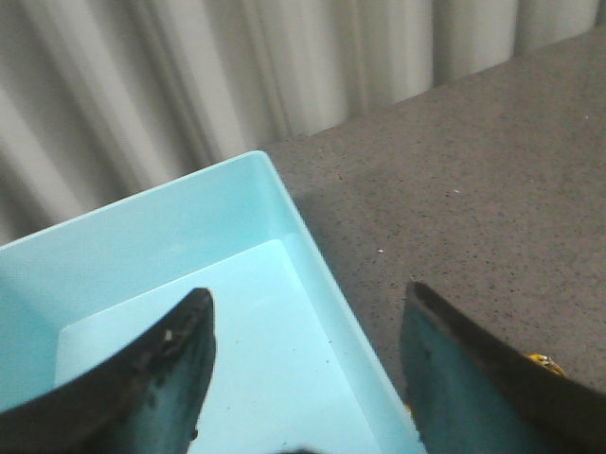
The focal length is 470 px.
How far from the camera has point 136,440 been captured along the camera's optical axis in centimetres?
6.5

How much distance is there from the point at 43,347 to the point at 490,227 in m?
0.401

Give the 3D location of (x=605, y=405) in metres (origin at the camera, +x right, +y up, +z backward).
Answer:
(0.040, -0.026, -0.063)

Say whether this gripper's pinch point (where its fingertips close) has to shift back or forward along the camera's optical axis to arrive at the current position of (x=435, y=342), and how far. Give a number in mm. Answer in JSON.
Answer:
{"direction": "back", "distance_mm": 27}

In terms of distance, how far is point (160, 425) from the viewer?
2.99 inches

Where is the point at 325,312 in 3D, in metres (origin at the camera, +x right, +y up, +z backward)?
(0.015, -0.073, -0.328)

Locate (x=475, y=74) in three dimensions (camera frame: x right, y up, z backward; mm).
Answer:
(234, 182, -638)

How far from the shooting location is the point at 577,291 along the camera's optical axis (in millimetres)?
362

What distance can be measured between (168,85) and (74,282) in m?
0.249

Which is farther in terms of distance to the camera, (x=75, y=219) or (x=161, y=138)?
(x=161, y=138)

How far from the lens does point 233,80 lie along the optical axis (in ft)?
1.740

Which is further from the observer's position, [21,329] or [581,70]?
[581,70]

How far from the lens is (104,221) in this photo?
382 mm

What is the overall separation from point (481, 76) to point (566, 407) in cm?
63.9

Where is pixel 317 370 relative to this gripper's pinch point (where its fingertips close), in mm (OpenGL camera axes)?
(11, -88, -233)

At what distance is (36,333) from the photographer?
0.392m

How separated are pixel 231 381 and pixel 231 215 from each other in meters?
0.142

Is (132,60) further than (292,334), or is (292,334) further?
(132,60)

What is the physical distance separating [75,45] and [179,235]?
233 mm

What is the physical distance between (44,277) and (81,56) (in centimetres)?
23.4

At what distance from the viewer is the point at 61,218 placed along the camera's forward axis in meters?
0.563

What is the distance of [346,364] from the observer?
0.319 metres

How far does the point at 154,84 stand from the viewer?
1.719 feet

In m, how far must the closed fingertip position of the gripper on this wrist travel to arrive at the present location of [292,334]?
0.268

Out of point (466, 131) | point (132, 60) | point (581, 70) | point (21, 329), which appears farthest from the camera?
point (581, 70)

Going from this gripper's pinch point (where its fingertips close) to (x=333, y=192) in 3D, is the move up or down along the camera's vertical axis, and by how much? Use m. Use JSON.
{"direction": "up", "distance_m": 0.050}

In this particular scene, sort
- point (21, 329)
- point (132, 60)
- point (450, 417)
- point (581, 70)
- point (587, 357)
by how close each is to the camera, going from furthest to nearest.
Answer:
point (581, 70), point (132, 60), point (21, 329), point (587, 357), point (450, 417)
